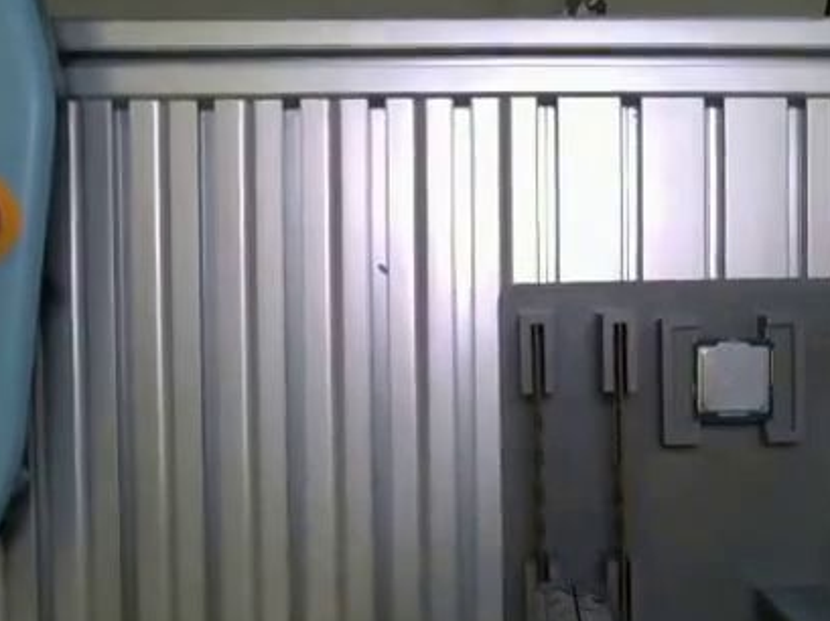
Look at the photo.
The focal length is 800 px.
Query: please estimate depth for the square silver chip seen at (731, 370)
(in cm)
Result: 35.9 cm
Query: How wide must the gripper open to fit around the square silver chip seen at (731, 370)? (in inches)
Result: 1.3 in
